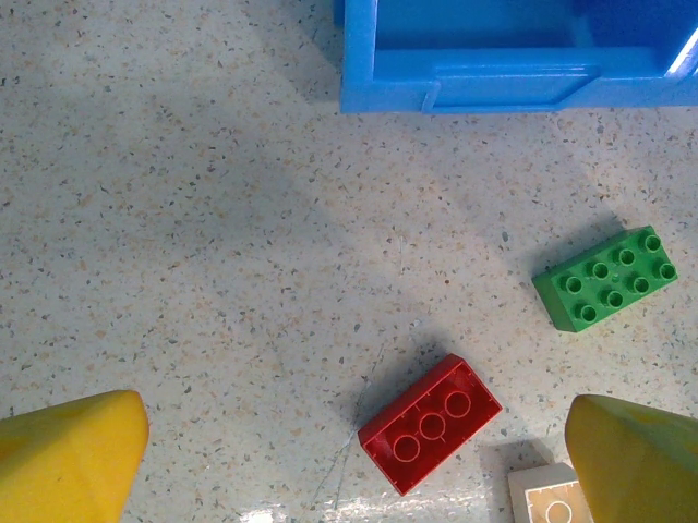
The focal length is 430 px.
<question>Would a gripper moving from the green lego located at [604, 278] to the red lego located at [430, 424] need to go leftward in the frame?
[1] yes
[2] no</question>
<answer>1</answer>
<question>From which side of the photo should a sideways-moving cover start so that the green lego located at [604, 278] stays visible longer than the red lego located at [430, 424], right or left?
[1] left
[2] right</question>
<answer>1</answer>
<question>Does dragging the cream lego located at [551, 496] leftward take it away from the middle of the image?
[1] yes
[2] no</question>
<answer>2</answer>
